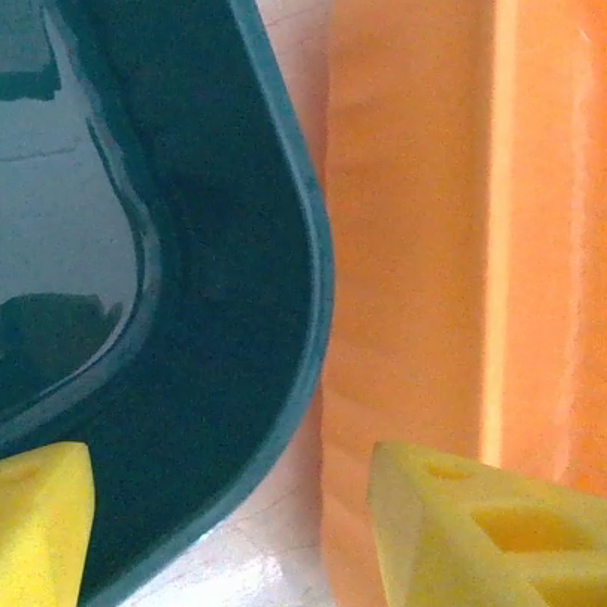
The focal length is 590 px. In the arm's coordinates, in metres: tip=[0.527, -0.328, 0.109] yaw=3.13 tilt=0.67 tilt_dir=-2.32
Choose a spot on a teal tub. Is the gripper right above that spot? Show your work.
Teal tub: pixel (309, 236)
Going straight down, the gripper lands at: (97, 385)
Error right in the image ≈ 0.023 m
Error up in the image ≈ 0.038 m
Image right, in the arm's axes = (cos(yaw), sin(yaw)) = (cos(3.13), sin(3.13)) = (-1.000, 0.012)
Image up, in the arm's axes = (-sin(yaw), cos(yaw)) = (-0.012, -1.000)
Move = error right · image right + error up · image up = 0.023 · (-1.000, 0.012) + 0.038 · (-0.012, -1.000) = (-0.023, -0.038) m
Goal = tip + move = (0.527, -0.328) + (-0.023, -0.038) = (0.504, -0.366) m
Length of the move = √((-0.023)² + (-0.038)²) = 0.044 m
Lined up (within 0.02 m)? 0.044 ≥ 0.02, so no
